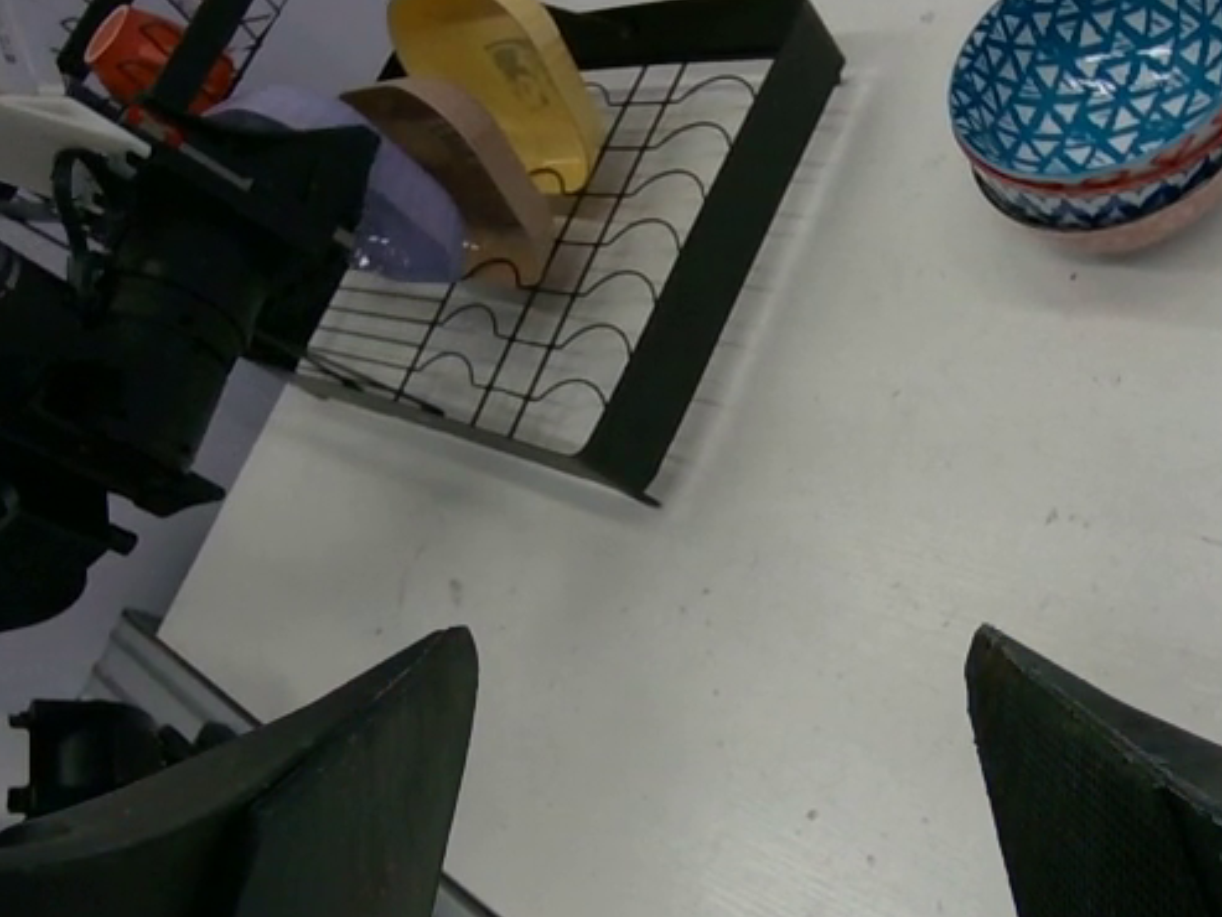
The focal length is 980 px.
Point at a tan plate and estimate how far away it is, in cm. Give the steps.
Location: (432, 120)
Edges: (397, 81), (540, 274)
Size in the image = sqrt((540 - 397)^2 + (274 - 81)^2) = 240 px
Physical size ≈ 13.5 cm
Depth = focal length * physical size / size in the image = 980 * 13.5 / 240 = 55.1 cm
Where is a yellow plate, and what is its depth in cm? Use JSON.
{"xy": [474, 33], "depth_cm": 61.8}
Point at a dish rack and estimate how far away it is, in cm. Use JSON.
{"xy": [573, 370], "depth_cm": 58.5}
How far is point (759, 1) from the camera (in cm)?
54.6
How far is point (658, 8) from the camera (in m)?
0.597
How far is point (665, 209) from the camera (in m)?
0.590
